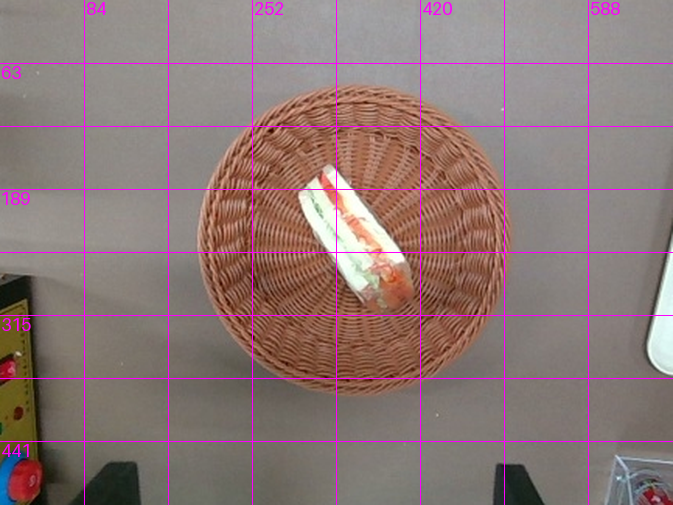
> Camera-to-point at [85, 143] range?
628 mm or so.
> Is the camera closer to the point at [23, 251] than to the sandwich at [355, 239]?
no
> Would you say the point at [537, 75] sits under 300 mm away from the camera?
no
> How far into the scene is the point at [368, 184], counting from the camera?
It's roughly 600 mm from the lens.
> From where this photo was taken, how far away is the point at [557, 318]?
It's about 623 mm away.
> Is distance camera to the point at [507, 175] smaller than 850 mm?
yes
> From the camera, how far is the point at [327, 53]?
Roughly 593 mm from the viewpoint.
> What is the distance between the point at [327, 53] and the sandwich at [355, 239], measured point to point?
Straight line: 199 mm.
